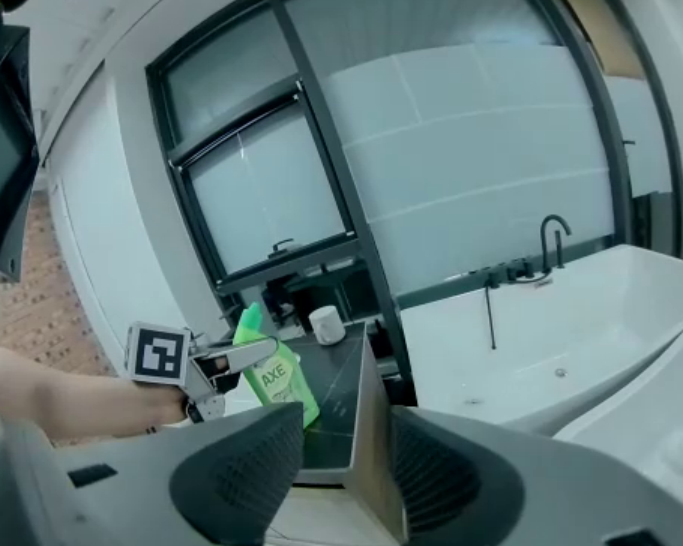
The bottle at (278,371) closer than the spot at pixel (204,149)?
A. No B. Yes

B

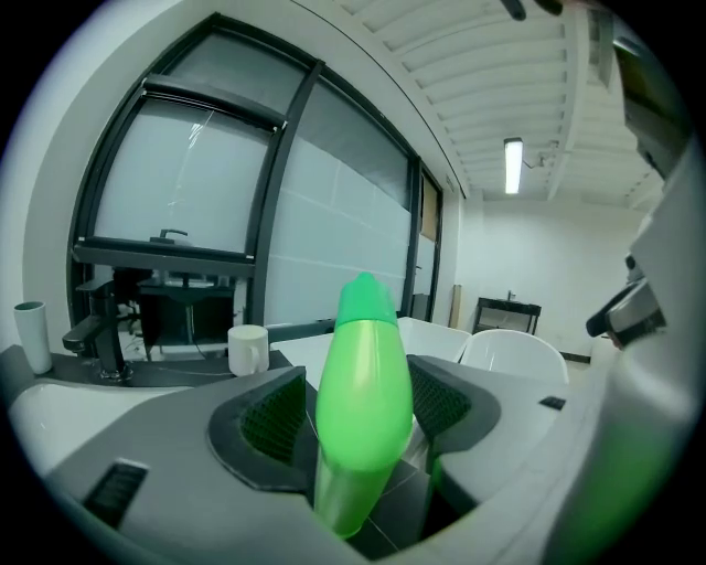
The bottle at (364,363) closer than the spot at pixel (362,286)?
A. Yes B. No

A

